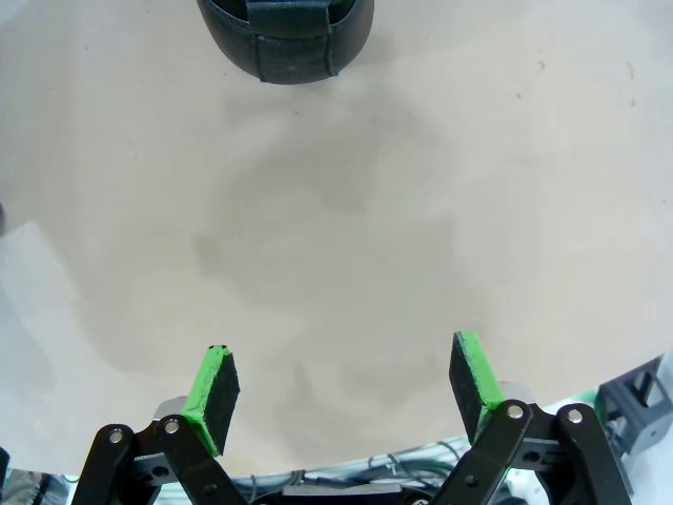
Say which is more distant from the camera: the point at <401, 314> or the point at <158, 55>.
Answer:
point at <401, 314>
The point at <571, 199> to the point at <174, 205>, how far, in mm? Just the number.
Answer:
254
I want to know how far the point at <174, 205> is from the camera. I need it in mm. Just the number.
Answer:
213
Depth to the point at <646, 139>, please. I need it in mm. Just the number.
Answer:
200
